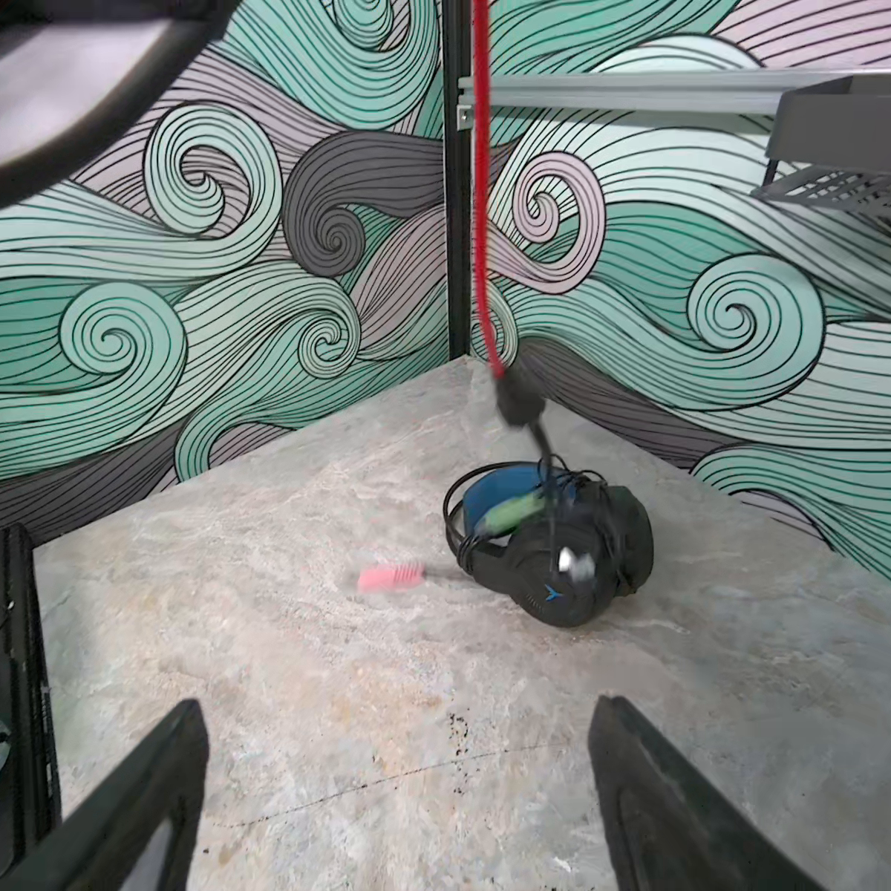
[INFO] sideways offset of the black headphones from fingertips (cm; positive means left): -16
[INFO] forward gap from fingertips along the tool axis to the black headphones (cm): 28
